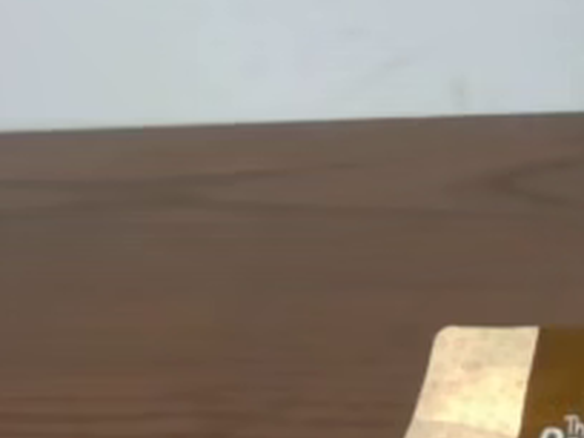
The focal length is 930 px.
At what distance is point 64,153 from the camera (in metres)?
0.663

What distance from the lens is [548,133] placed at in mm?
579

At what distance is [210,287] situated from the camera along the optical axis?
0.483 metres

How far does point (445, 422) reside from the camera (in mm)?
352

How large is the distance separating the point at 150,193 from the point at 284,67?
0.126 meters

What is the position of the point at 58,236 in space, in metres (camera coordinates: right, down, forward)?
(-0.124, 0.010, 0.559)

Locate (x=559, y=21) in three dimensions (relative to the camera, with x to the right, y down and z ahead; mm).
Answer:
(168, -126, 576)

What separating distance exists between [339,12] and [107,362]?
11.11 inches

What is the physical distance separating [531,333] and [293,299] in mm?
129

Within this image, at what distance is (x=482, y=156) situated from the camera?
0.564 m

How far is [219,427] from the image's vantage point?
38.4cm

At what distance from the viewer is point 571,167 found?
0.534 m

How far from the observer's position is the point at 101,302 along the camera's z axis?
0.488 m

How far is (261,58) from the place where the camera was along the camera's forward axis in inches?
25.22

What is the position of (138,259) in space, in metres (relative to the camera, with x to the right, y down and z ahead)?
(-0.077, 0.022, 0.520)
